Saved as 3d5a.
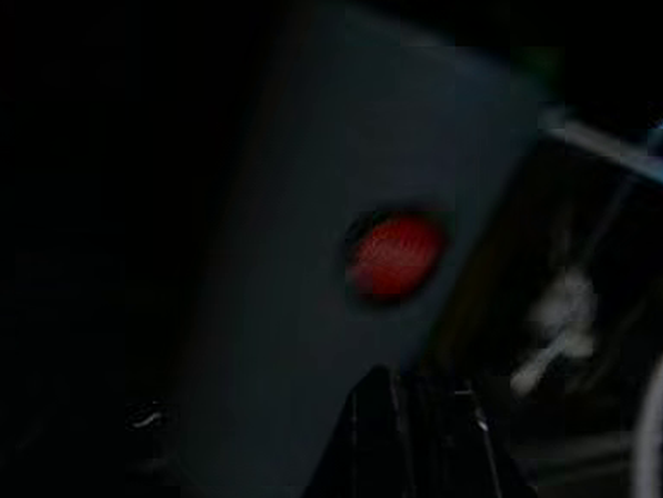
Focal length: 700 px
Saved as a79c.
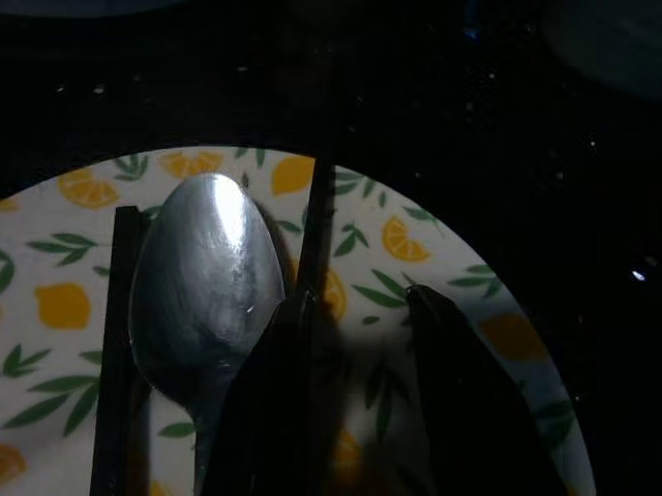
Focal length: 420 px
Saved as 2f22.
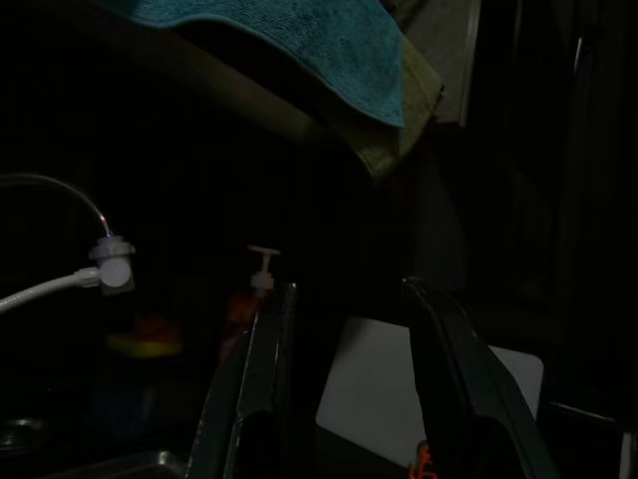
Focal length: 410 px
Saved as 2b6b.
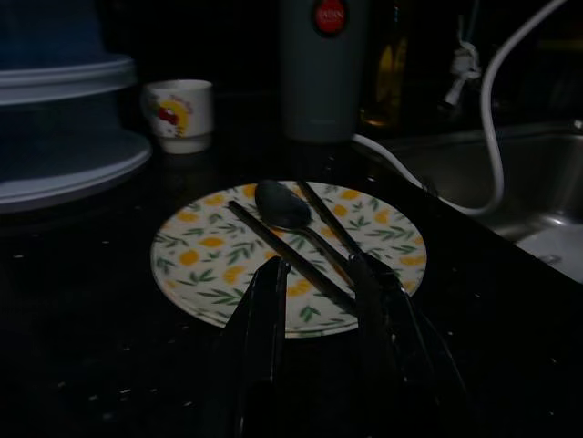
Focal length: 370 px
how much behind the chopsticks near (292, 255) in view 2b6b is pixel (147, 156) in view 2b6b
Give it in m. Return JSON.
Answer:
{"answer_m": 0.175}
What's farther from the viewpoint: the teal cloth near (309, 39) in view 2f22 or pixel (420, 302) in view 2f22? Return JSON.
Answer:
{"answer": "teal cloth near (309, 39) in view 2f22"}
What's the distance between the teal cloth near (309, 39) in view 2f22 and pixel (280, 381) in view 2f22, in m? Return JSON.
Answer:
{"answer_m": 0.354}
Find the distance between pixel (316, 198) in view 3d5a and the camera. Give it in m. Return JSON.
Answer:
{"answer_m": 0.269}
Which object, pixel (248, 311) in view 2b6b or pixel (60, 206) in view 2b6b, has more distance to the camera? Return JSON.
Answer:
{"answer": "pixel (60, 206) in view 2b6b"}
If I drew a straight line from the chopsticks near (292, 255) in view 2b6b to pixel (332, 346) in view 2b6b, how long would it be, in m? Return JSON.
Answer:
{"answer_m": 0.074}
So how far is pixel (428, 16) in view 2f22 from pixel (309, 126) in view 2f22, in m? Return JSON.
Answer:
{"answer_m": 0.274}
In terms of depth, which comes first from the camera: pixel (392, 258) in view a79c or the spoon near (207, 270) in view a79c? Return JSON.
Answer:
{"answer": "spoon near (207, 270) in view a79c"}
